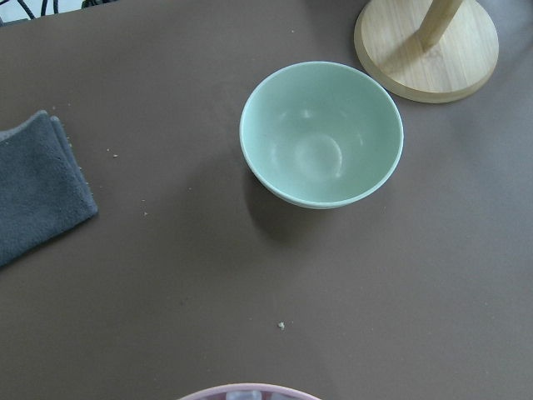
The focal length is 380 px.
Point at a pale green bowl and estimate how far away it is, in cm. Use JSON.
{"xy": [321, 133], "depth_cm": 36.3}
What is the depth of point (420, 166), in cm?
36.7
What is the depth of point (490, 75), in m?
0.396
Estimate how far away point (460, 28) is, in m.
0.402
